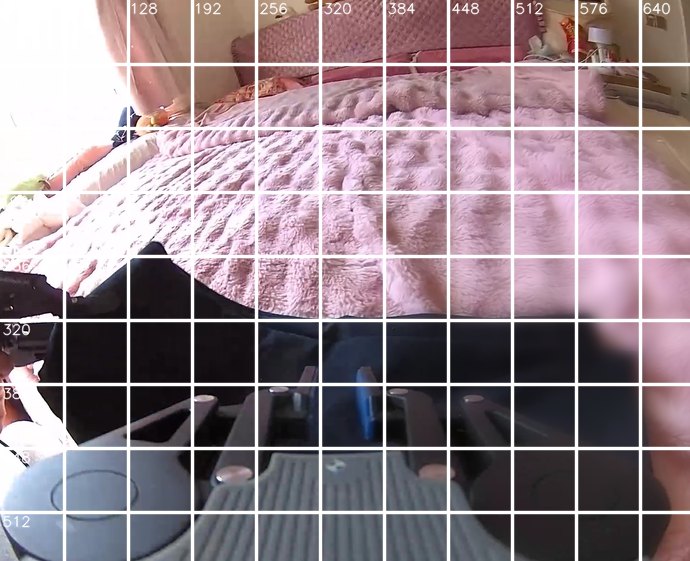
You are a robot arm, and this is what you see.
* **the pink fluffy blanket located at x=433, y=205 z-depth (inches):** 16.5
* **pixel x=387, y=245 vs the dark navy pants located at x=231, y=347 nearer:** dark navy pants located at x=231, y=347
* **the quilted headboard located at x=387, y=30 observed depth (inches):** 63.1
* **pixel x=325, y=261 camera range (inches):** 15.1
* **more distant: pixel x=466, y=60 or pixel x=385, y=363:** pixel x=466, y=60
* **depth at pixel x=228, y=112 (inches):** 57.4
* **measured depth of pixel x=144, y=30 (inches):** 51.2
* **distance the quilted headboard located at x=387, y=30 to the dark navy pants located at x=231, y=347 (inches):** 80.8
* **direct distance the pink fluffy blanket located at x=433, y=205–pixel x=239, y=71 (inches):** 92.2
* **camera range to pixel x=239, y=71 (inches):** 81.5
